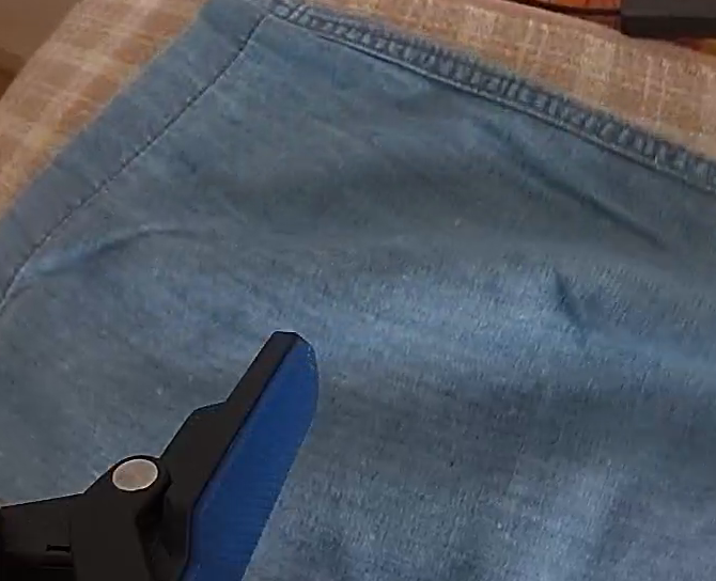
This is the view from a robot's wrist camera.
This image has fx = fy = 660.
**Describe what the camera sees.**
A piece of blue denim-like fabric with stitched seams fills most of the view, lying on a beige surface with a faint woven pattern. A black gripper finger with a blue pad reaches in from the lower left. A dark object is partly visible at the top right corner.

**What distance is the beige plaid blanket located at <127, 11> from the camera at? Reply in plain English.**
Seen from the camera, the beige plaid blanket located at <127, 11> lies at a depth of 248 mm.

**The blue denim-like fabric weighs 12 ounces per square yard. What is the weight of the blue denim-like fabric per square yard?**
The fabric weighs 12 ounces per square yard.

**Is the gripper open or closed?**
Can't tell; only one finger is visible

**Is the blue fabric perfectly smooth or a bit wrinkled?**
A bit wrinkled

